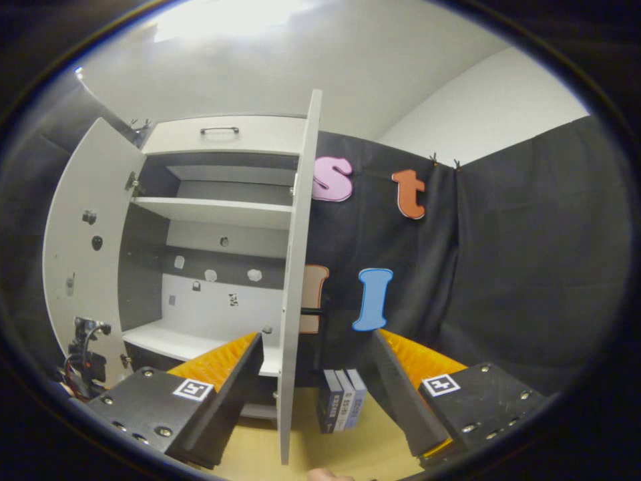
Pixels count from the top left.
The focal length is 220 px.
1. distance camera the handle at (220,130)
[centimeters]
Depth: 46.7 cm.
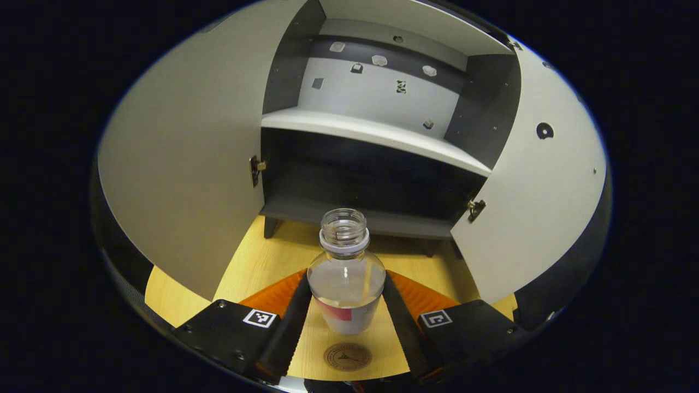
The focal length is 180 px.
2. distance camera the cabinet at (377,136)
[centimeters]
Depth: 23.7 cm.
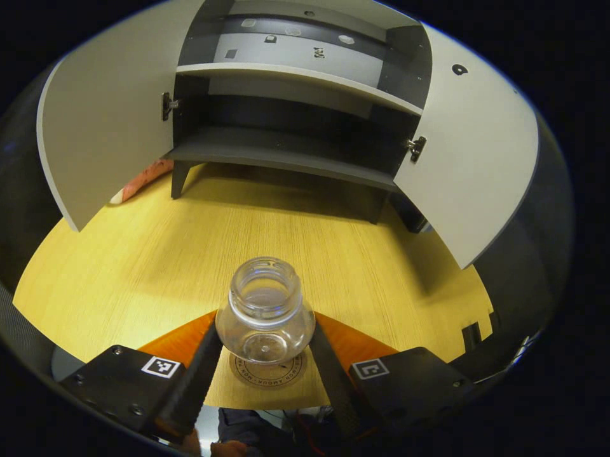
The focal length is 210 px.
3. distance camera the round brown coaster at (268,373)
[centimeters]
Depth: 16.4 cm.
